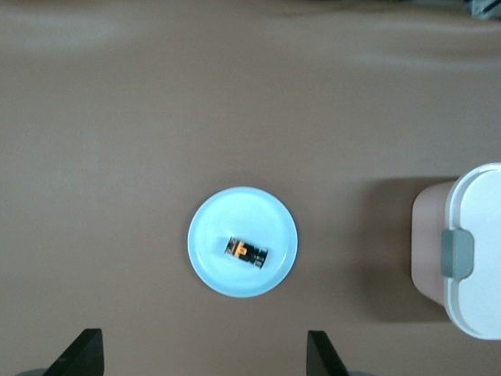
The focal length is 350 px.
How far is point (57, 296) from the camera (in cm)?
60.5
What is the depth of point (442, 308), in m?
0.618
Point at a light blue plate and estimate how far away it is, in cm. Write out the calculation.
Pixel: (246, 214)
Opposite edges: (188, 242), (297, 242)
Span in the image = 297 - 188 = 109 px
True span ≈ 18.6 cm
Distance from the camera = focal length · true span / span in the image = 350 · 18.6 / 109 = 59.7 cm
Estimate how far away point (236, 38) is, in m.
0.589
